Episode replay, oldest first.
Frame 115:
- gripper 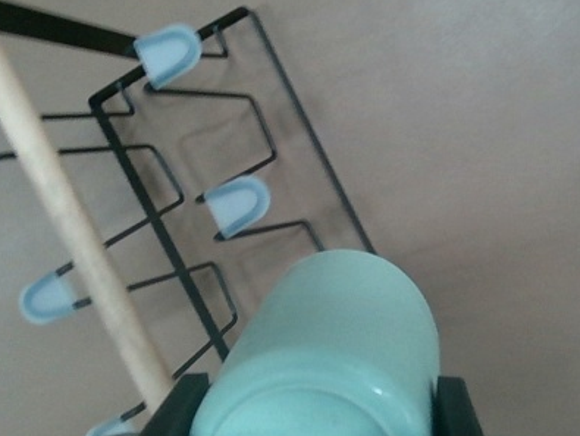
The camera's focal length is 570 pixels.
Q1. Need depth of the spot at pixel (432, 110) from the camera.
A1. 13.7 in

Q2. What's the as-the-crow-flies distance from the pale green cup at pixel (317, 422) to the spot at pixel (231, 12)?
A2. 12.2 in

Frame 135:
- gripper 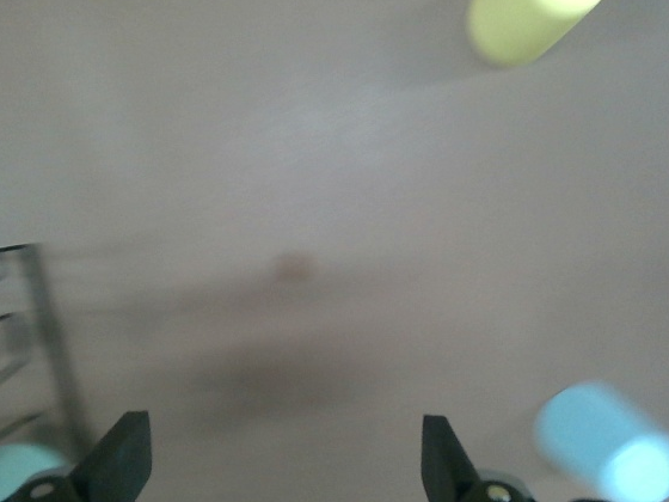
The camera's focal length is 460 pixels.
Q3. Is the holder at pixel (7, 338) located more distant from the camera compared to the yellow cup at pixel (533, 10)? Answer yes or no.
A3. yes

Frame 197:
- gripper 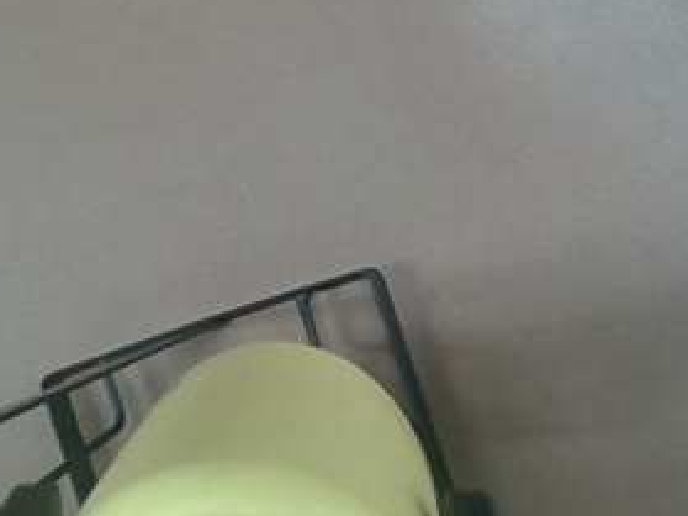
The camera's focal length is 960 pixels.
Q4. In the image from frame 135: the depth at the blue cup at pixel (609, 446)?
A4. 13.8 in

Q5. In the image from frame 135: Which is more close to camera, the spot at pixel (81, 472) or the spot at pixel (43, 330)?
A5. the spot at pixel (81, 472)

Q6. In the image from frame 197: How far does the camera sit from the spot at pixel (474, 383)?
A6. 12.5 in

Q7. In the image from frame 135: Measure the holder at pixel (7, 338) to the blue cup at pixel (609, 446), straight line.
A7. 19.2 in

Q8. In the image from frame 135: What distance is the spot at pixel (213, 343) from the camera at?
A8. 15.3 in

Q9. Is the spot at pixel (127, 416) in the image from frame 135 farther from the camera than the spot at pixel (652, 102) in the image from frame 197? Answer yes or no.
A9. no

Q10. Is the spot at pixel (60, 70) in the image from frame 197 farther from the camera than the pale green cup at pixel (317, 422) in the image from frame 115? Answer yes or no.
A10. yes

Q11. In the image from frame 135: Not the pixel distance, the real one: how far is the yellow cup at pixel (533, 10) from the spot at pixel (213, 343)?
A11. 13.6 in

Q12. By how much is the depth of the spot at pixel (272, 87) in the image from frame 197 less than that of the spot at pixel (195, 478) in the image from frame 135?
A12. 2.9 in

